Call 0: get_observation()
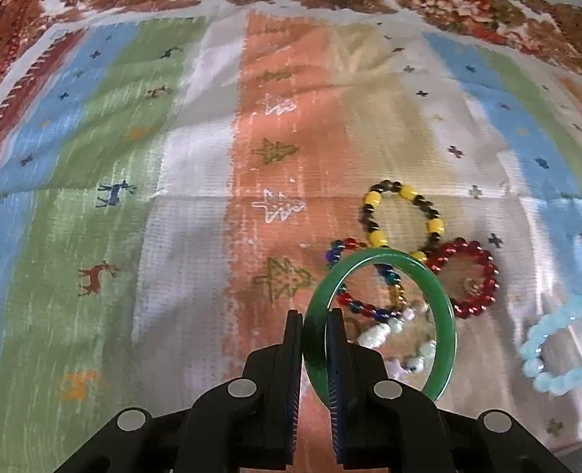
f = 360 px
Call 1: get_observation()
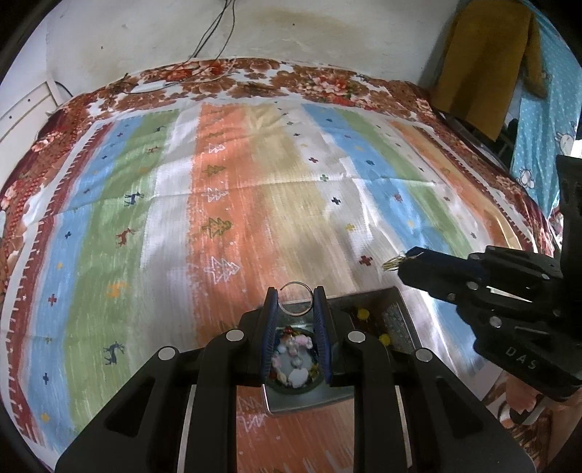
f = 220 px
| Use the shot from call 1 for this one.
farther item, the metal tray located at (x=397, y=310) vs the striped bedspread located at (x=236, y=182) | The striped bedspread. |
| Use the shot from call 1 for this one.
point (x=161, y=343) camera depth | 18.2cm. |
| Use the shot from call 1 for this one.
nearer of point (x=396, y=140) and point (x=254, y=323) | Point (x=254, y=323). |
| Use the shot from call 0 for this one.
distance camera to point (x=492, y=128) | 38.3cm. |
